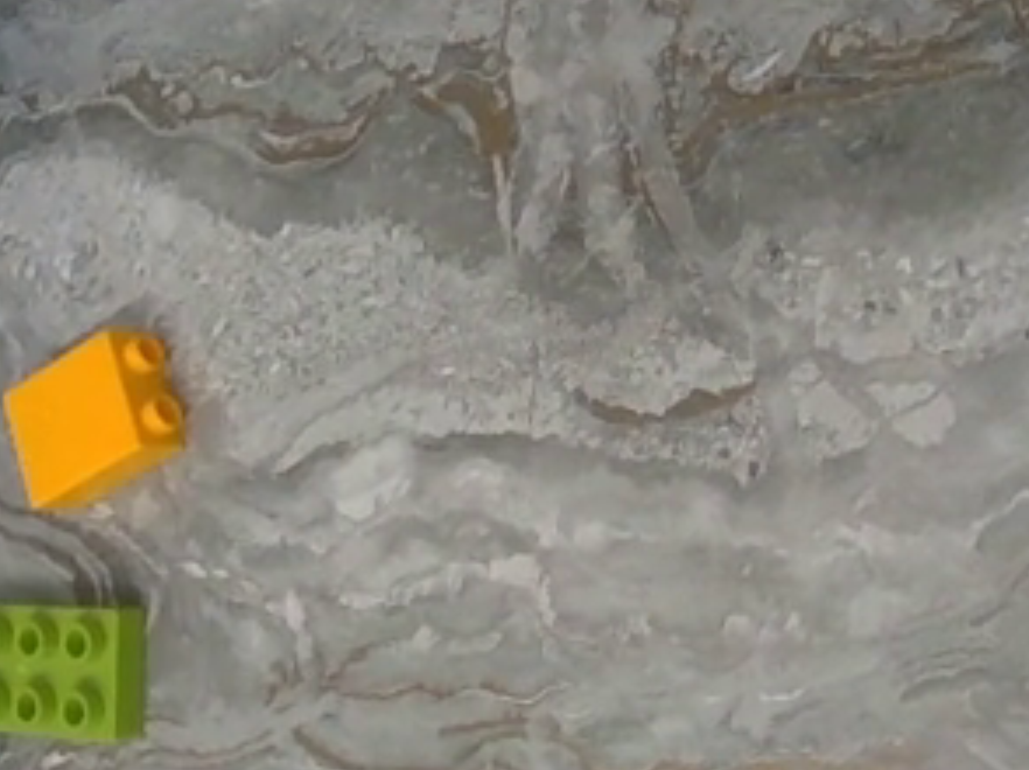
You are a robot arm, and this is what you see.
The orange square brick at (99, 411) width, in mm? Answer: About 42mm, judging by the image.
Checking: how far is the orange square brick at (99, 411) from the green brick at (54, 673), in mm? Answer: 66mm
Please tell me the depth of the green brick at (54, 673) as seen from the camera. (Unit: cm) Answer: I'd say 33.2cm.
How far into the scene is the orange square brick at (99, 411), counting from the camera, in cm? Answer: It's about 32.4cm away.
